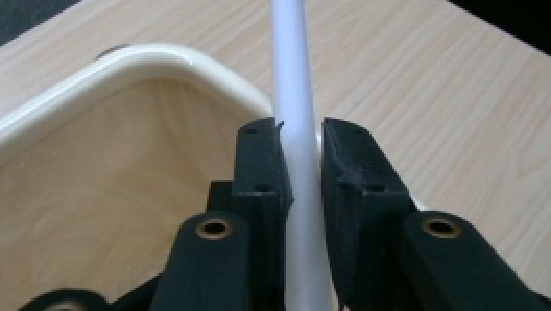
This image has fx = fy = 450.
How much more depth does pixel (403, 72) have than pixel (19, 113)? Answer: 8.7 inches, approximately.
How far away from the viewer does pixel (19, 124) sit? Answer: About 5.0 inches from the camera.
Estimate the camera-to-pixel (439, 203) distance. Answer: That's 11.6 inches.
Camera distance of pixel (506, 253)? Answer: 11.3 inches.
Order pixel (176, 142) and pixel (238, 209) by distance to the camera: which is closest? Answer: Pixel (238, 209) is closer to the camera.
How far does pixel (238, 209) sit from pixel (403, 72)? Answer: Looks like 11.9 inches.
